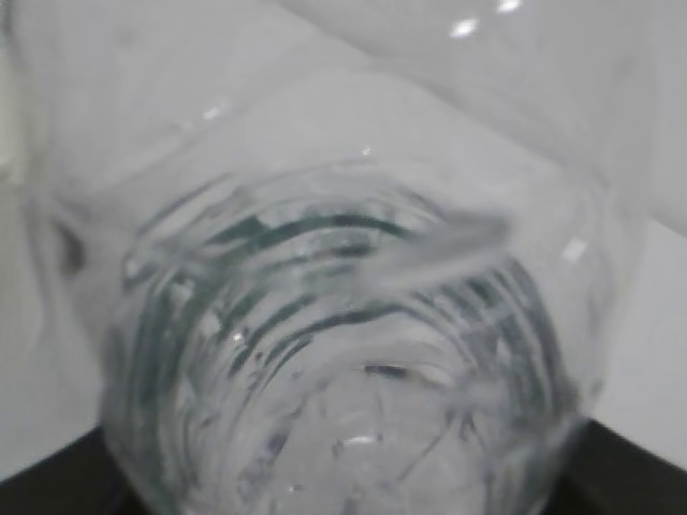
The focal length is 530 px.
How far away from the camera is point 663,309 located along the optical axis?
1.309 ft

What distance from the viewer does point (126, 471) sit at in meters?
0.068

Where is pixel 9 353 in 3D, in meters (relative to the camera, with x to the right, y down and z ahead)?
(-0.156, 0.054, 0.247)

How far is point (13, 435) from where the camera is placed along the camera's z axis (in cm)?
22.2

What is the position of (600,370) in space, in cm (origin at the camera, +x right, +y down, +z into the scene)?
(16.2, 8.4, 33.8)

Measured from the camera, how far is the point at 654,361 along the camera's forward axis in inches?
14.10

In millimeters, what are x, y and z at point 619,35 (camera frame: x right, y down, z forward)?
(212, -157, 412)

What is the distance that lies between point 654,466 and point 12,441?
0.241 meters

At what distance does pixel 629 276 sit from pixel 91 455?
42.6 cm

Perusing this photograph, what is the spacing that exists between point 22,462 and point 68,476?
188 millimetres

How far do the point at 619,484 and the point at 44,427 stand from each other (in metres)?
0.237

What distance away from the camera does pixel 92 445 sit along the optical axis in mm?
75

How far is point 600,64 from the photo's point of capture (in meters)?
0.427

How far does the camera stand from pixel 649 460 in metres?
0.070

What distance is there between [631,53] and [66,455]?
18.23 inches

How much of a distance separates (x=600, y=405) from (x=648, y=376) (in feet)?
0.175

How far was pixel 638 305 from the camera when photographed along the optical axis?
1.295ft

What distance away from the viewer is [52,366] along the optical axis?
24.8cm
